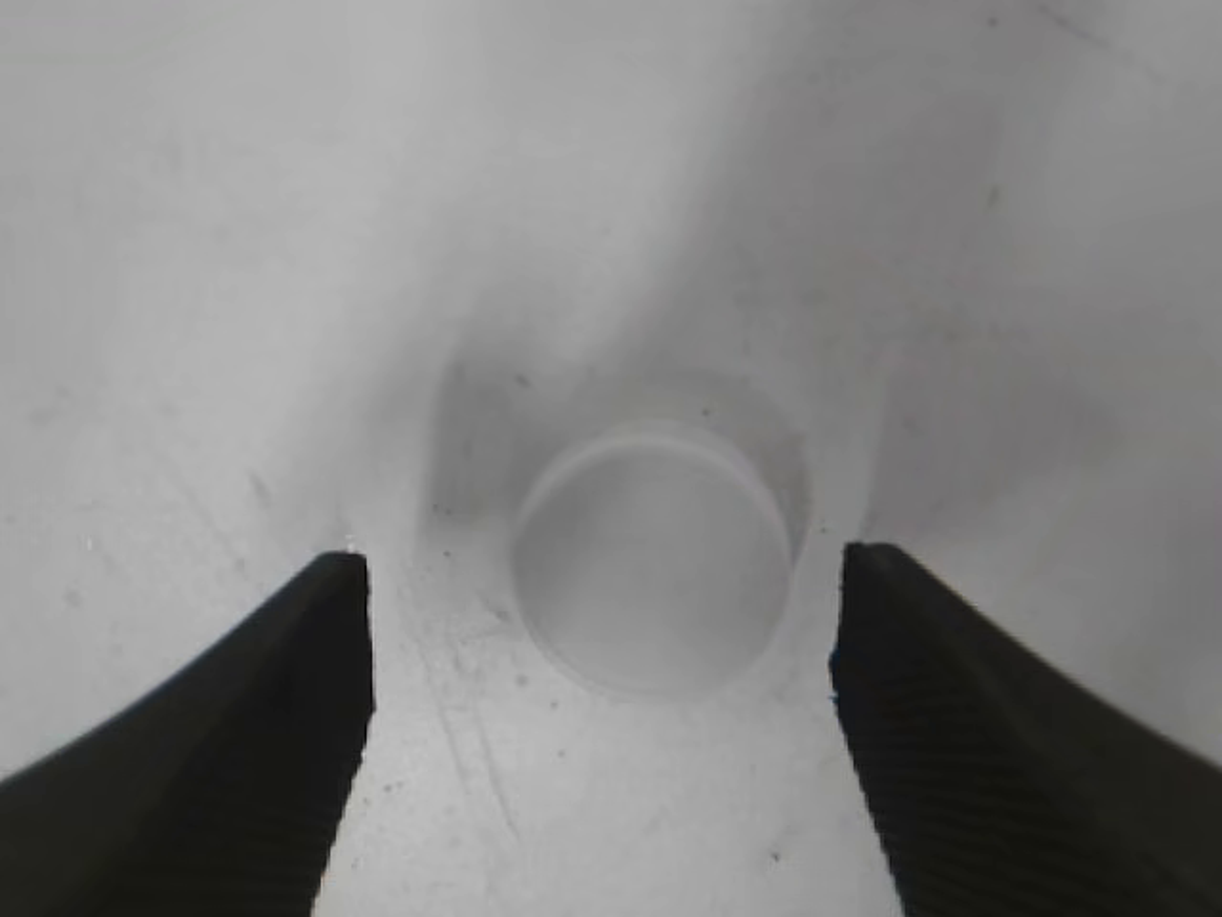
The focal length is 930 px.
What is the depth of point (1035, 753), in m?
0.075
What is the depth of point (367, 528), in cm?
14.0
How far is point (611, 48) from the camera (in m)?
0.122
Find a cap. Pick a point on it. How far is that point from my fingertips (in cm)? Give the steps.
Where the fingertips would meet: pixel (606, 620), depth ~ 12.1 cm
Cap: pixel (655, 562), depth ~ 13.6 cm
Forward = object depth - fingertip depth = 13.6 - 12.1 = 1.5 cm
Right of the fingertips ~ 0.7 cm
Down from the fingertips ~ -0.5 cm
Straight-line distance = sqrt(forward**2 + right**2 + down**2) = sqrt(1.5**2 + 0.7**2 + (-0.5)**2) = 1.7 cm
